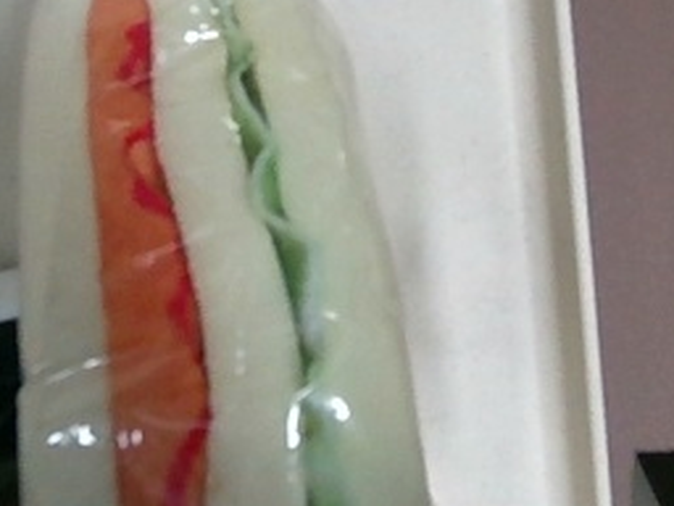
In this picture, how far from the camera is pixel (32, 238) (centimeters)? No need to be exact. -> 15 centimeters or so.
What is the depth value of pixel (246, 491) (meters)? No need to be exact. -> Pixel (246, 491) sits about 0.13 meters away.
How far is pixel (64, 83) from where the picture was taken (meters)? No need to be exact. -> 0.16 meters.
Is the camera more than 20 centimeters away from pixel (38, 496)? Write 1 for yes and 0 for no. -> 0
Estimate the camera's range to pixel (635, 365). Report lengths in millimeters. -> Its depth is about 233 millimeters.
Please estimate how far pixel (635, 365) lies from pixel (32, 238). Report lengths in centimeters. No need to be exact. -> Looks like 14 centimeters.
